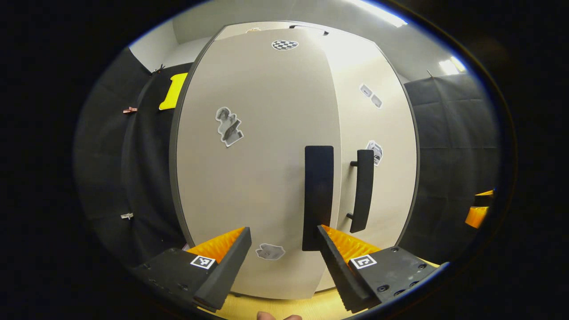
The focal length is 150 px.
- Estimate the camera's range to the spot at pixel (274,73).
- About 176 mm
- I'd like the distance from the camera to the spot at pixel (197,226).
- About 180 mm
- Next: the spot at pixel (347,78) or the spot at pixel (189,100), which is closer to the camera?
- The spot at pixel (189,100)
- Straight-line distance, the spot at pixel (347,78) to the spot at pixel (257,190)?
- About 272 mm
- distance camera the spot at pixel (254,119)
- About 178 mm
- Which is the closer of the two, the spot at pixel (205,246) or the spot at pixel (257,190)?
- The spot at pixel (205,246)
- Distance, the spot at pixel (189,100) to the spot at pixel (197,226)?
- About 234 mm
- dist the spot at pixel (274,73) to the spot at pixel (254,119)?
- About 92 mm
